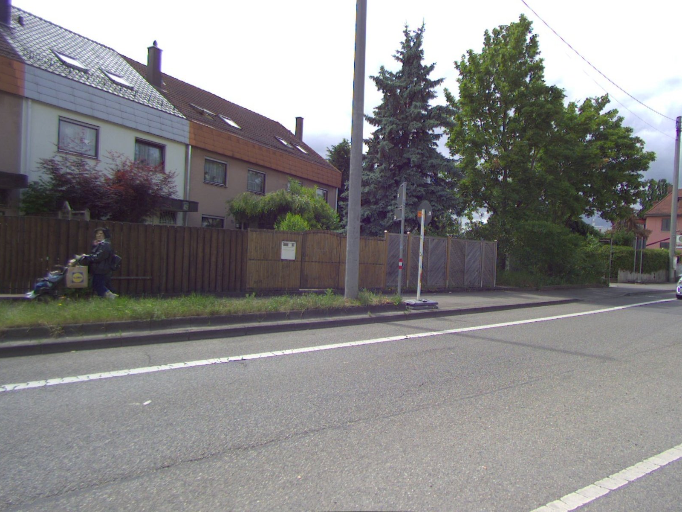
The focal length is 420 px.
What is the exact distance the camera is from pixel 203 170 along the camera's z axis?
68.3ft

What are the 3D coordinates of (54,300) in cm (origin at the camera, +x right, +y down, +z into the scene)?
(-542, 82, 833)

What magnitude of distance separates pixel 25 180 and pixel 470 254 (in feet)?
51.2

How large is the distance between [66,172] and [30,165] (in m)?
1.88

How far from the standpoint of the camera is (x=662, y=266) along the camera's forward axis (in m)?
29.8

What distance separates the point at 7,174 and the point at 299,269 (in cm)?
916

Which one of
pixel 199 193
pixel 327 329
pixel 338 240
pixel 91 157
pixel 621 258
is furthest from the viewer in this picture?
pixel 621 258

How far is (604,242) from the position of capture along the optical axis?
2819 centimetres

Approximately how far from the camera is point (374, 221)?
54.6ft

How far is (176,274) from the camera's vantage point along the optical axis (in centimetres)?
1086

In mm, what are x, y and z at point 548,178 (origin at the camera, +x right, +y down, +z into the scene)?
(8970, -3225, 17653)

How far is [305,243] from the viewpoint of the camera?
495 inches

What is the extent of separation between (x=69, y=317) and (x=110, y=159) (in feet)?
39.1

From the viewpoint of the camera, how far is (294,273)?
12.4 metres

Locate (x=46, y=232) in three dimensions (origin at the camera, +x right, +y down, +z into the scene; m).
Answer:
(-6.38, -0.48, 9.56)

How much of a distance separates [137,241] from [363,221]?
8.83 metres

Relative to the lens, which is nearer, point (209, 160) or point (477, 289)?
point (477, 289)

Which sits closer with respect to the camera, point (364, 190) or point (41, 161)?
point (41, 161)

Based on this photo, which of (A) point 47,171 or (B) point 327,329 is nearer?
(B) point 327,329

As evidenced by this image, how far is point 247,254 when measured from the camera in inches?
463

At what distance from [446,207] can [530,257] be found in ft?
14.9

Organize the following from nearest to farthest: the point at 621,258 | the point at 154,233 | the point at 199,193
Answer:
1. the point at 154,233
2. the point at 199,193
3. the point at 621,258

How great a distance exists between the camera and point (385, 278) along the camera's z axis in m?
14.2
